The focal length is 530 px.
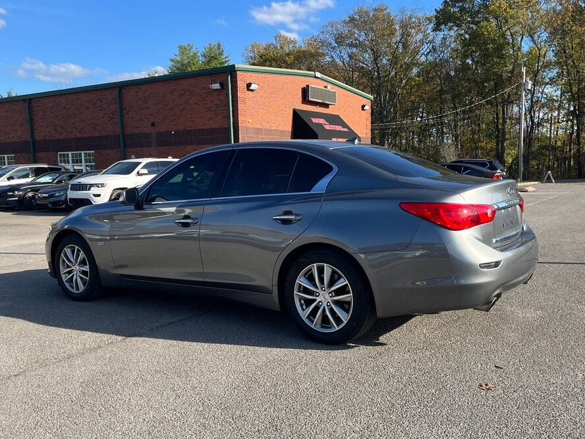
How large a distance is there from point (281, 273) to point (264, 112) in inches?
710

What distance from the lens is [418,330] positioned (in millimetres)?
4457

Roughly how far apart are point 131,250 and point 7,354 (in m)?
1.48

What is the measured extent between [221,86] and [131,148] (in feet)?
20.8

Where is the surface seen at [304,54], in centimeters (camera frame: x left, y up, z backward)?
(-109, 1532, -4919)

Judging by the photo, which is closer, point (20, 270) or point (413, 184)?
point (413, 184)

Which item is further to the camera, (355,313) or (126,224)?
(126,224)

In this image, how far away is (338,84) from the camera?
26473 mm

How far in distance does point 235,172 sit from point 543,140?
5721 centimetres

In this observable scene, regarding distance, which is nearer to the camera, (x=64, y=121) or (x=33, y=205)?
(x=33, y=205)

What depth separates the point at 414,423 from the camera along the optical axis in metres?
2.92

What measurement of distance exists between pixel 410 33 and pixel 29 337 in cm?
4662

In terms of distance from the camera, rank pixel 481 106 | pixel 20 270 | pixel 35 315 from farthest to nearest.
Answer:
pixel 481 106, pixel 20 270, pixel 35 315

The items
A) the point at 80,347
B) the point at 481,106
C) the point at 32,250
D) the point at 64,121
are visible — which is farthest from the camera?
the point at 481,106

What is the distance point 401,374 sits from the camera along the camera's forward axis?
3592 millimetres

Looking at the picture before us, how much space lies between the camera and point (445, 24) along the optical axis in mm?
45413

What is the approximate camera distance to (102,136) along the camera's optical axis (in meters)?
25.2

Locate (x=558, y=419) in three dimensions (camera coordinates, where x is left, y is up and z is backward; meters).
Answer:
(-1.48, -1.11, -2.87)

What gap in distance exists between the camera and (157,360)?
13.2ft

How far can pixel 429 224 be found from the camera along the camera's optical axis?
12.3 ft

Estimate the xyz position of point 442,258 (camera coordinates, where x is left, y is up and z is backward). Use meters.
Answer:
(-1.06, -0.27, -3.69)

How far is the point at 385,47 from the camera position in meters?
46.9

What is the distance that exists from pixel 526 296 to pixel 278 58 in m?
48.2
